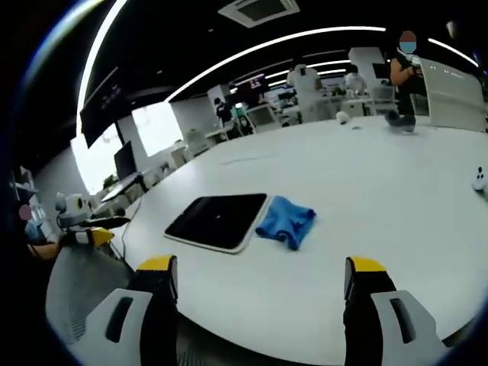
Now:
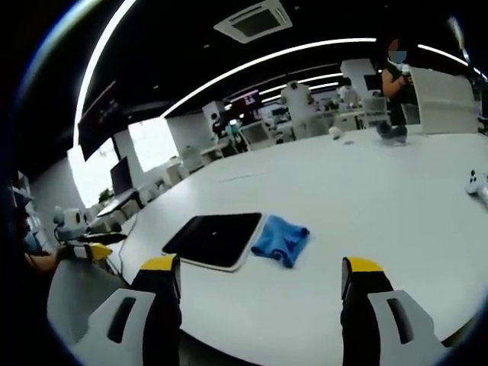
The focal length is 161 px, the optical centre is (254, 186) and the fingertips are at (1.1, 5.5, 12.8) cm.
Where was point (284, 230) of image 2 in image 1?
[290, 212]
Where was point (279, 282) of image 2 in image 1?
[283, 266]
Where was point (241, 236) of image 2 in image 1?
[245, 218]
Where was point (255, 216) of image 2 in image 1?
[259, 197]
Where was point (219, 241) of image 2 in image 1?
[223, 222]
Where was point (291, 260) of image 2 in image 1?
[297, 242]
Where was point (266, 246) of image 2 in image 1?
[271, 227]
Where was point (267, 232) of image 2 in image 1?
[272, 214]
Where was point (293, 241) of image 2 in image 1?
[299, 222]
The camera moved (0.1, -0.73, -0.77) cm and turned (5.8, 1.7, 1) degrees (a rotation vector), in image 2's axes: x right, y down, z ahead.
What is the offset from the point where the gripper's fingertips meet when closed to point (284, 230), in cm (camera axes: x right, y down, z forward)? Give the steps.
Same point in image 1: (290, 212)
Lens distortion: small
With the camera's turn undone = (290, 212) rotated by (-5.8, -1.7, -1) degrees = (286, 228)
Disparity in x = 286 − 284 = 2 px, too small to triangulate
Depth by eye ≈ 26.1 cm
Right of the camera ≈ 5.1 cm
Down from the camera ≈ 7.4 cm
Offset = (right, down, depth) − fingertips = (5.1, 7.4, 26.1) − (1.1, 5.5, 12.8) = (4.0, 1.9, 13.3) cm
Is that point where the fingertips would close? no
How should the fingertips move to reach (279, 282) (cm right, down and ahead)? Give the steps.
Same point in image 1: (283, 266)
Lens distortion: too large to triangulate
Depth by eye ≈ 18.7 cm
Right of the camera ≈ 3.3 cm
Down from the camera ≈ 12.8 cm
Offset = (right, down, depth) − fingertips = (3.3, 12.8, 18.7) − (1.1, 5.5, 12.8) = (2.2, 7.3, 5.9) cm
Is that point where the fingertips would close? no
